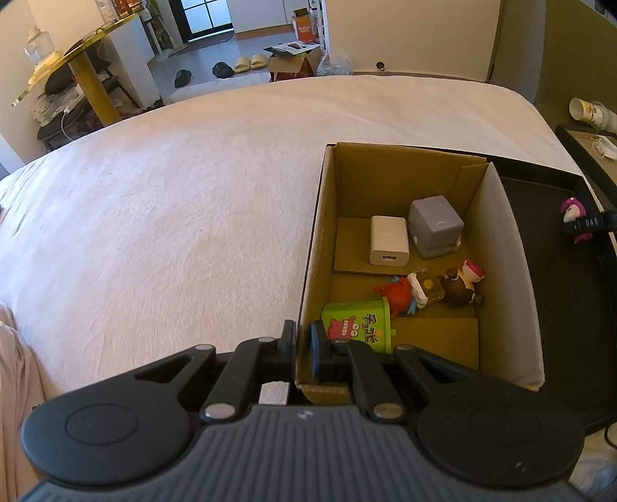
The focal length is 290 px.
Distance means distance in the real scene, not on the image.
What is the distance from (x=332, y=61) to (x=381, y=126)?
1.103 metres

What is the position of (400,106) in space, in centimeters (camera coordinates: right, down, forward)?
(16.7, -26.9, 43.4)

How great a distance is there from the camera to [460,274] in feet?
0.763

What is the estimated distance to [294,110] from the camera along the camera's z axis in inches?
17.97

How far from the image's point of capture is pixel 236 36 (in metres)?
2.000

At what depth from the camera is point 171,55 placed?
2180 mm

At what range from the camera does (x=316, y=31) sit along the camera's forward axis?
1543mm

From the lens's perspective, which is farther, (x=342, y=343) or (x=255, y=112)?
(x=255, y=112)

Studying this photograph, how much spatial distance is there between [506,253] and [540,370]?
102 millimetres

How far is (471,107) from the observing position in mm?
420

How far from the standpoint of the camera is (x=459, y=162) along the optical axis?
0.753 ft

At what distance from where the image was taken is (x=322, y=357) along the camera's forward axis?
0.101 m

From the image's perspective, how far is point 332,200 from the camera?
0.258 metres

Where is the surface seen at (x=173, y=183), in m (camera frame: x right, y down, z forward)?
(-0.202, -0.118, 0.401)

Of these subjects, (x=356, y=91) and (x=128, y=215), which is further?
(x=356, y=91)

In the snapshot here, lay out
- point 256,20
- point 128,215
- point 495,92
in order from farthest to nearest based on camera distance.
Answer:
point 256,20
point 495,92
point 128,215

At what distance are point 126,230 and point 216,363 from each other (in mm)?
369

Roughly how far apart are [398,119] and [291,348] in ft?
1.417

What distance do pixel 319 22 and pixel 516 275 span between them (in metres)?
1.713

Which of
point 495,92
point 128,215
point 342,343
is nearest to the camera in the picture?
point 342,343

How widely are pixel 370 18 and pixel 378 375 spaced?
156.8cm

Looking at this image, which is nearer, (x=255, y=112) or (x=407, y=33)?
(x=255, y=112)

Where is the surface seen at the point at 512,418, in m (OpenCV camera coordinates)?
(0.050, 0.038, 0.048)
